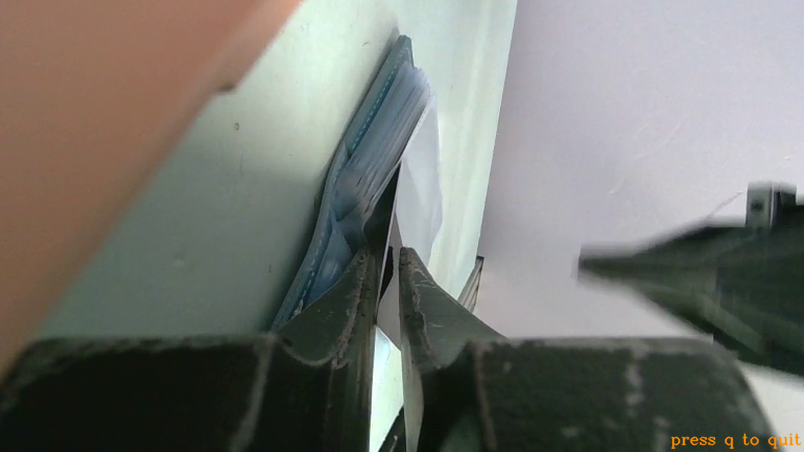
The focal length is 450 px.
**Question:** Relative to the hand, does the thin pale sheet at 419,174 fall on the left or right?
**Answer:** From what I can see, right.

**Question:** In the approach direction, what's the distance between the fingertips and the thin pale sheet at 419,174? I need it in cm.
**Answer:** The thin pale sheet at 419,174: 4 cm.

